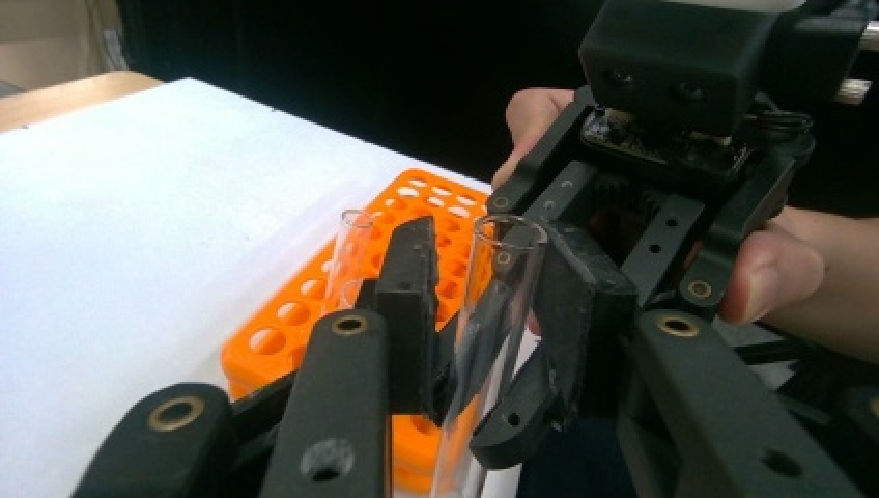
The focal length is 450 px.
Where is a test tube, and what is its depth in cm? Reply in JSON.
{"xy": [484, 345], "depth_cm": 9.9}
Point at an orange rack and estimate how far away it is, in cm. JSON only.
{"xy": [264, 349], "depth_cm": 22.7}
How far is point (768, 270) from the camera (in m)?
0.111
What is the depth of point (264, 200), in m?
0.397
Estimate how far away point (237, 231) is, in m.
0.357
